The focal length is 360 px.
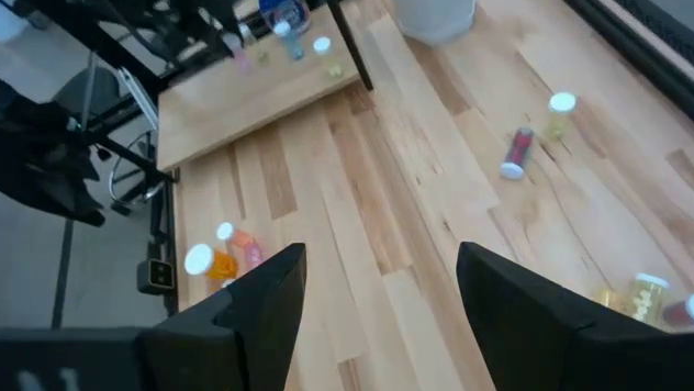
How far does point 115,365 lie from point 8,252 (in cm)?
301.0

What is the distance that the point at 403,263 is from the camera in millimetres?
455

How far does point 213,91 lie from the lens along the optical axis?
67.0 centimetres

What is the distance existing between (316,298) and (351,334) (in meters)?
0.069

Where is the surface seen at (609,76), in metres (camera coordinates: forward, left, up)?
(0.459, -0.344, 0.156)

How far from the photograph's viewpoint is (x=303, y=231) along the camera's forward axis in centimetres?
52.8

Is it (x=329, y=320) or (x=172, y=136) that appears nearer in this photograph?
(x=329, y=320)

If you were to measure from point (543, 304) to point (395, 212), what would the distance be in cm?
42.4

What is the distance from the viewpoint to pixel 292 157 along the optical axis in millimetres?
594

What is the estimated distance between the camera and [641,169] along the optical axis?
0.401m

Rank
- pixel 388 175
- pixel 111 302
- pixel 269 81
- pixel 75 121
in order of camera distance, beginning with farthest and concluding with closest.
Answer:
pixel 111 302, pixel 75 121, pixel 269 81, pixel 388 175

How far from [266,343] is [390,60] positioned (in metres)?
0.601

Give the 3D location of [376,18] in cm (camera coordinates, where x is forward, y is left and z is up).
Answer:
(66.2, -5.4, 33.2)

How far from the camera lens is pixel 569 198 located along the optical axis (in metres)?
0.416

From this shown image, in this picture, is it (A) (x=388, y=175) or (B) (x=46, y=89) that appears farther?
(B) (x=46, y=89)

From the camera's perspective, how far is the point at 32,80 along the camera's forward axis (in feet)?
9.542

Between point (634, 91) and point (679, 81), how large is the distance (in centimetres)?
4.1

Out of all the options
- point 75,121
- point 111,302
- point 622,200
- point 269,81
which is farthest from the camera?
point 111,302

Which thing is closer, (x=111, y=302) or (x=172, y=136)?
(x=172, y=136)

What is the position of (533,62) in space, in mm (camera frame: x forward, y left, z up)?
(508, -268, 193)

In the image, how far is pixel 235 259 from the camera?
545 millimetres

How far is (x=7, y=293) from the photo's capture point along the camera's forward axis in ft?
6.644

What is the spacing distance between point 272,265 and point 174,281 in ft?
1.827
